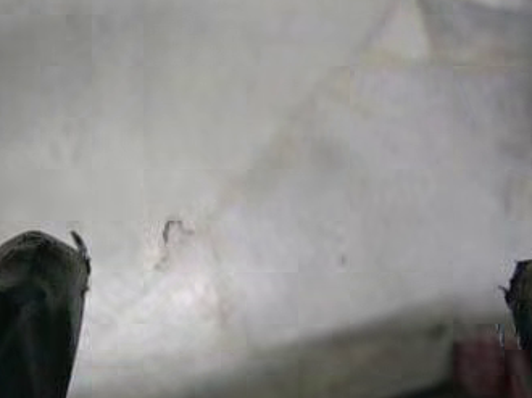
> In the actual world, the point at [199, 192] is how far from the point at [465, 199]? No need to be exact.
12 inches.
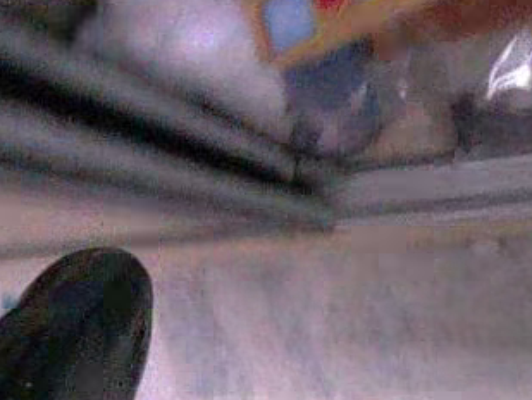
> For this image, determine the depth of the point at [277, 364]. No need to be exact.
30 inches.
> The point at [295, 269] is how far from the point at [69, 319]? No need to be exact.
27 inches.
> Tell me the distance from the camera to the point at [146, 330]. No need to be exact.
4 inches.
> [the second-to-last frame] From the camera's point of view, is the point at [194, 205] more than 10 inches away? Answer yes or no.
Yes.
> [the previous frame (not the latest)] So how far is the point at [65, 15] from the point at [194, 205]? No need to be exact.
8 inches.
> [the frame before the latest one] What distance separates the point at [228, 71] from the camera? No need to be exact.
25 inches.
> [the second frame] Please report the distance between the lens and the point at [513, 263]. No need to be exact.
25 inches.
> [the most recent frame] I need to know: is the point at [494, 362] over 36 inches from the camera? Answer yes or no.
No.
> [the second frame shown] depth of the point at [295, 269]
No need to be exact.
29 inches.
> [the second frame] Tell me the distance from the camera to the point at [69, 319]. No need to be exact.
3 inches.
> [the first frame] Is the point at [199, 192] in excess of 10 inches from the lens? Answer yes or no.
Yes.
